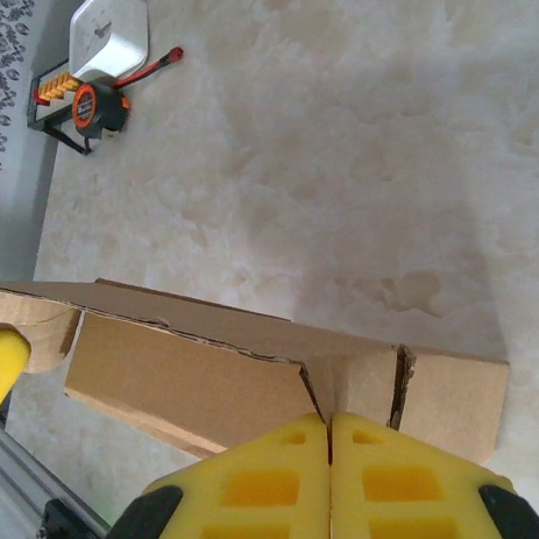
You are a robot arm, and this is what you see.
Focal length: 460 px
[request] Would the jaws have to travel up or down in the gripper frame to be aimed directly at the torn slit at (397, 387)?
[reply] down
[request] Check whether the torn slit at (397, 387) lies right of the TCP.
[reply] yep
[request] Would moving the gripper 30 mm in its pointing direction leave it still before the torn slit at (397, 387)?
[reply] yep
